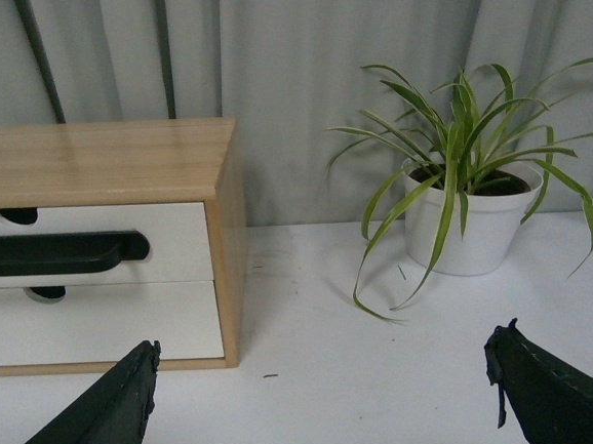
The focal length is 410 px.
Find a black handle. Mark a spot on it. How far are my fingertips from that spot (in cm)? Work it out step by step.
Where the fingertips would meet: at (305, 342), depth ≈ 10.0 cm
Black handle: at (84, 251), depth ≈ 34.3 cm
Ahead = object depth - fingertip depth = 34.3 - 10.0 = 24.3 cm
Right of the fingertips ≈ -16.7 cm
Down from the fingertips ≈ -2.2 cm
Distance = sqrt(ahead^2 + right^2 + down^2) = sqrt(24.3^2 + (-16.7)^2 + (-2.2)^2) = 29.6 cm
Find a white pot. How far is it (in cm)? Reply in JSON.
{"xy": [476, 253], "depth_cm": 55.3}
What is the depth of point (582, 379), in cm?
7.8
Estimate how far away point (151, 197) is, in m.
0.34
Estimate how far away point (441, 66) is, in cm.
59.0
